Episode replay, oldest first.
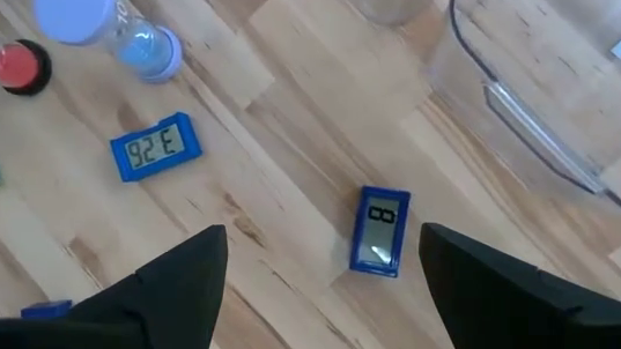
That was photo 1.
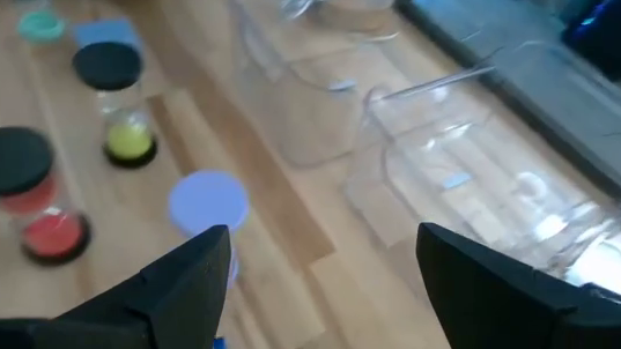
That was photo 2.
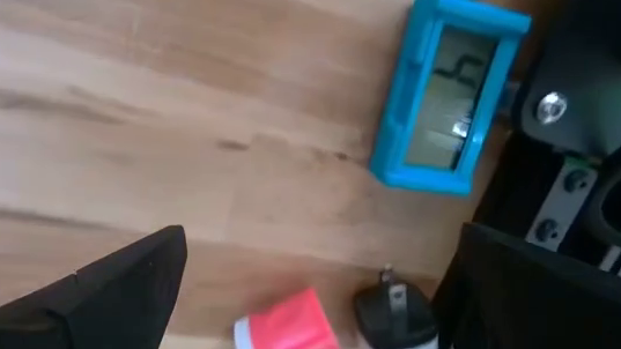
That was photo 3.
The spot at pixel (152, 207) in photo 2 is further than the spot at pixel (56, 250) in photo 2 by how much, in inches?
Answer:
The gap is 2.0 in.
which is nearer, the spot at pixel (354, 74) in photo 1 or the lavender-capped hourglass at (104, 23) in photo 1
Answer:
The lavender-capped hourglass at (104, 23) in photo 1 is closest.
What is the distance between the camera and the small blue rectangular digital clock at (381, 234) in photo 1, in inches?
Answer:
About 10.6 in.
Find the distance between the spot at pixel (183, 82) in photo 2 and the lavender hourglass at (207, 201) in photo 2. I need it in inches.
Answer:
They're about 9.3 in apart.
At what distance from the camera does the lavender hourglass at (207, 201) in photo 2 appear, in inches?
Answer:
8.3 in or so.
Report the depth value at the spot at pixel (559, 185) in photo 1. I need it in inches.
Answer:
Roughly 10.7 in.
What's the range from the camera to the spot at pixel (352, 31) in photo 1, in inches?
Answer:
I'd say 11.0 in.
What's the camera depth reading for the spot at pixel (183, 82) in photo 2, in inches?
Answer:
That's 15.7 in.
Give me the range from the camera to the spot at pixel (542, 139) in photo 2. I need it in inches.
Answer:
The camera is 18.4 in from the spot at pixel (542, 139) in photo 2.
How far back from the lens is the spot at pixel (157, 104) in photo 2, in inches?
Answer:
Looks like 14.7 in.
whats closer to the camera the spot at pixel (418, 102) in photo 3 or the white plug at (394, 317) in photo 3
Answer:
The spot at pixel (418, 102) in photo 3 is closest.
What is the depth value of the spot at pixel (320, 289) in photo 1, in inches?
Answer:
That's 11.3 in.
